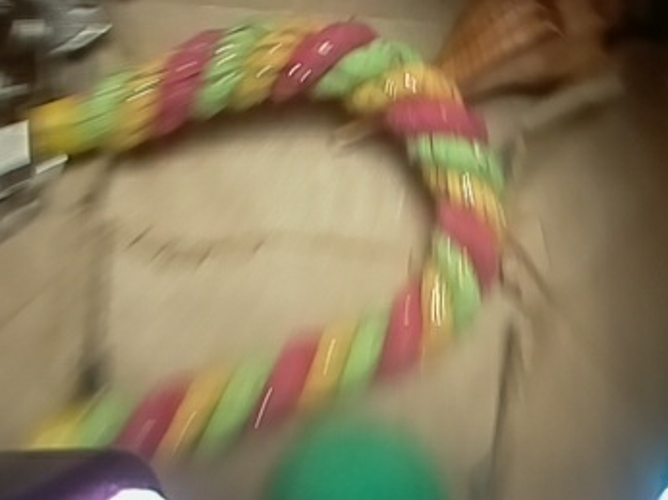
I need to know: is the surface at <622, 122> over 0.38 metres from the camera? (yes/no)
no
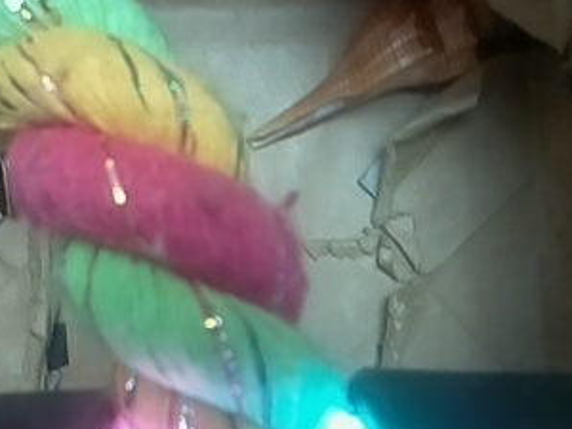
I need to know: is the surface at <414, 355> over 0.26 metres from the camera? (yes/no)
no
